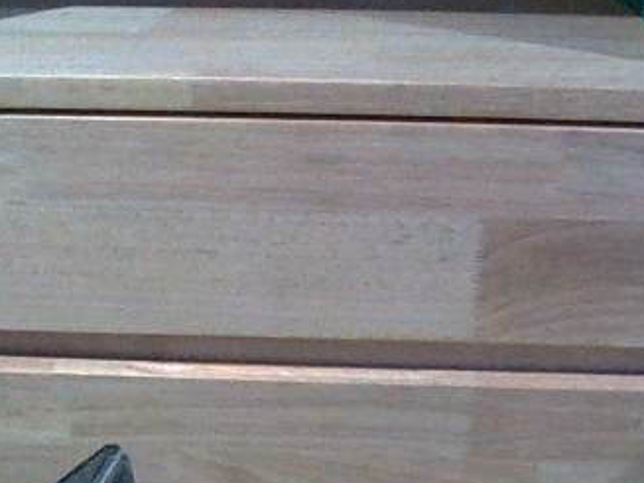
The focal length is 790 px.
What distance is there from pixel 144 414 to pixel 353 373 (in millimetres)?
140

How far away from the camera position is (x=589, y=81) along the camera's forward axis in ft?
1.289

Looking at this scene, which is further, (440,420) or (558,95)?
(440,420)

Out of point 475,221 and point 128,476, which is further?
point 475,221

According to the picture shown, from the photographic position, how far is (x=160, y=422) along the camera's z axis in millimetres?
509

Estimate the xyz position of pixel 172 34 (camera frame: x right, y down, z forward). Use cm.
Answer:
(-9.0, -12.4, 49.5)

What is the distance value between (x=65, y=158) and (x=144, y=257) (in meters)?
0.067

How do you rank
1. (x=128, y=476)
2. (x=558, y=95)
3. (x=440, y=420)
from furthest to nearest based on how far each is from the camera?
(x=440, y=420), (x=558, y=95), (x=128, y=476)

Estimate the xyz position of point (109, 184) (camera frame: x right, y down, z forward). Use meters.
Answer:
(-0.114, -0.030, 0.434)

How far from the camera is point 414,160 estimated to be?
407mm

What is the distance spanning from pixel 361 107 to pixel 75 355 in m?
0.249

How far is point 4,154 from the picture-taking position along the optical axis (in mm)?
433

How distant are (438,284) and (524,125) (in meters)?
0.101

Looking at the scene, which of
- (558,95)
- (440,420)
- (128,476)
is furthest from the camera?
(440,420)

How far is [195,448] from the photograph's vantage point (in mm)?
516

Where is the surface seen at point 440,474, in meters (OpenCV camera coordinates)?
(0.078, 0.153, 0.504)

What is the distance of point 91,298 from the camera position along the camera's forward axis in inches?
18.57

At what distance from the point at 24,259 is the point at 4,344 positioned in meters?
0.075

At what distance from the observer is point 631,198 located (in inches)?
15.92

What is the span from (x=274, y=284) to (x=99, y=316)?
0.365ft

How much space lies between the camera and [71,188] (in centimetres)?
43.8

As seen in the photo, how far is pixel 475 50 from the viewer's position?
454mm

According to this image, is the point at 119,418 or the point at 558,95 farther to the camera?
the point at 119,418
